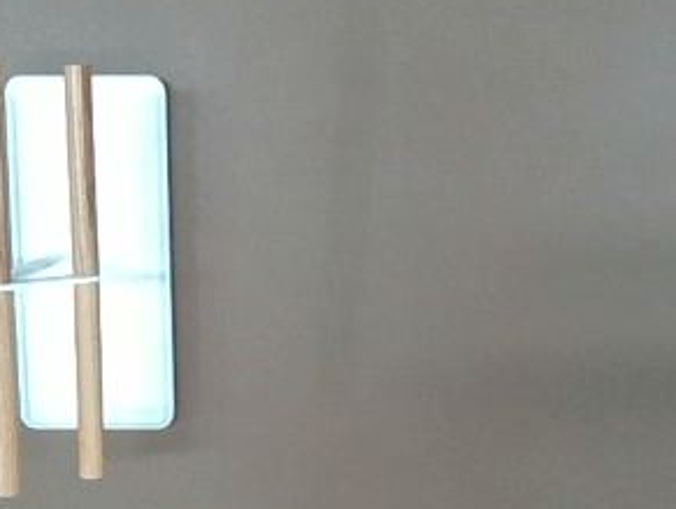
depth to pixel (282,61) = 60.9 centimetres.
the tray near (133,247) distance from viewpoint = 61.5 centimetres.
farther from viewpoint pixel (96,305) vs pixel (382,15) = Pixel (382,15).
